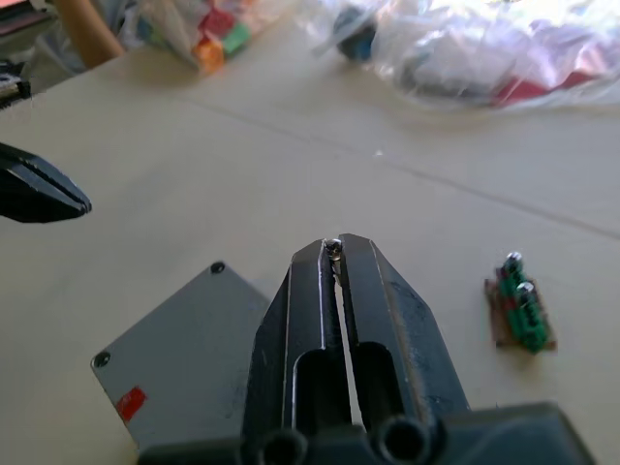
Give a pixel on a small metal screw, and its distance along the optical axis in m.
(332, 245), 0.09 m
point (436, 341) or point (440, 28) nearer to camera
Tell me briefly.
Should be point (436, 341).
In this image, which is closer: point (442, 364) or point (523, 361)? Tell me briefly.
Point (442, 364).
